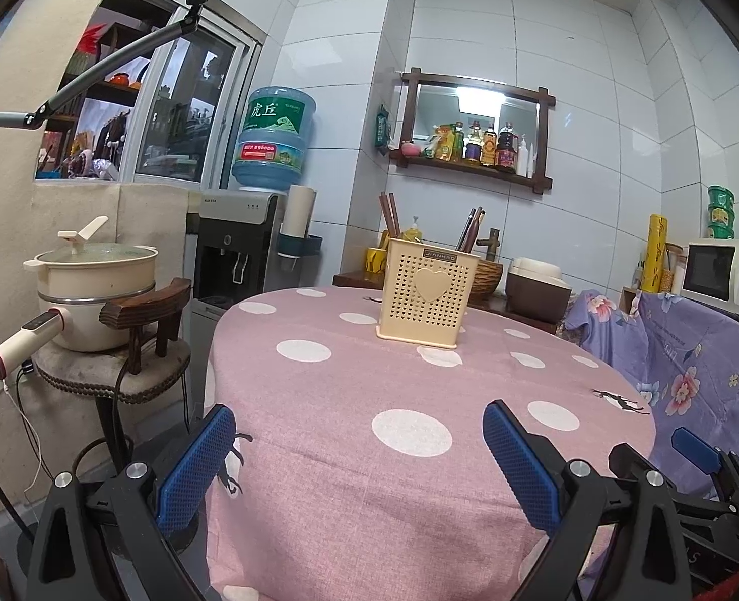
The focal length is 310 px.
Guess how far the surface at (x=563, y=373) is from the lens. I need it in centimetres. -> 43.7
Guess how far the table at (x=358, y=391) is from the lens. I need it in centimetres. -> 30.2
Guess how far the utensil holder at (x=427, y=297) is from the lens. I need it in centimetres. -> 46.3
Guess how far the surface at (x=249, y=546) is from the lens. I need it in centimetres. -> 13.7
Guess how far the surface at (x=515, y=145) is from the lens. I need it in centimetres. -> 113.4
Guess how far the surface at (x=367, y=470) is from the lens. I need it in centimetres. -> 18.9
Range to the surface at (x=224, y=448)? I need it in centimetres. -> 9.1
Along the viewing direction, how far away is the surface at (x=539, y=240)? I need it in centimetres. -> 125.9
